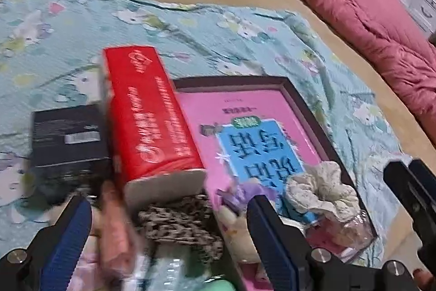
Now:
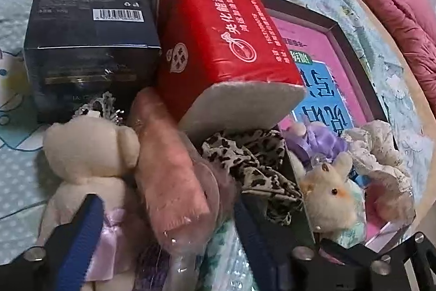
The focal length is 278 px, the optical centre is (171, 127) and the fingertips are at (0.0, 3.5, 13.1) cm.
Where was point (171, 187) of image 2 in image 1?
[111, 240]
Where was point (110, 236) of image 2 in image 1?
[89, 268]
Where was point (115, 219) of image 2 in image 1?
[92, 258]
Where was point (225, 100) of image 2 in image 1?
[141, 188]
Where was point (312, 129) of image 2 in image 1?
[241, 187]
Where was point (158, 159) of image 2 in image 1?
[108, 225]
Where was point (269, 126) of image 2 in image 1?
[194, 193]
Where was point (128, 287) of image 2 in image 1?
out of view
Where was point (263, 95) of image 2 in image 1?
[170, 180]
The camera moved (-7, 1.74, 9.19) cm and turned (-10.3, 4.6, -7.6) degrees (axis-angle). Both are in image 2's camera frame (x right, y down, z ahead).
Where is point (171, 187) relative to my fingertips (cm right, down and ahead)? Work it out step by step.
In image 1: (111, 240)
Lens distortion: too large to triangulate
Depth ≈ 10.9 cm
Right of the camera = (x - centre x) × depth / focal length = (171 - 171) × 10.9 / 278 = 0.0 cm
Down from the camera = (y - centre y) × depth / focal length = (187 - 127) × 10.9 / 278 = 2.4 cm
Offset = (right, down, depth) - fingertips = (0.0, 2.4, 10.9) - (0.0, 3.5, 13.1) = (0.0, -1.1, -2.2) cm
Between the fingers? maybe
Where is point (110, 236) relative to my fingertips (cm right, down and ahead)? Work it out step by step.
In image 1: (89, 268)
Lens distortion: too large to triangulate
Depth ≈ 12.5 cm
Right of the camera ≈ -2.9 cm
Down from the camera ≈ 5.2 cm
Offset = (right, down, depth) - fingertips = (-2.9, 5.2, 12.5) - (0.0, 3.5, 13.1) = (-2.9, 1.7, -0.6) cm
Between the fingers? maybe
